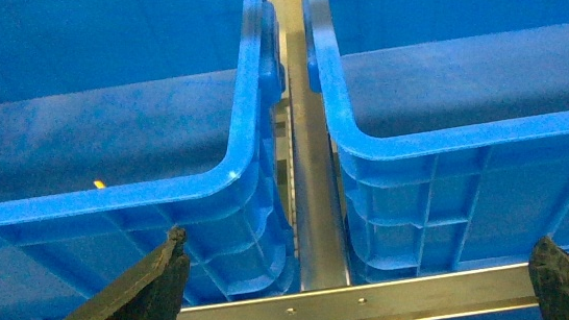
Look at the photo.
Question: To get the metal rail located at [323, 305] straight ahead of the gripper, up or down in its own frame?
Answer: down

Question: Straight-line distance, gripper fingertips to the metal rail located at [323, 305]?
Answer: 25 cm

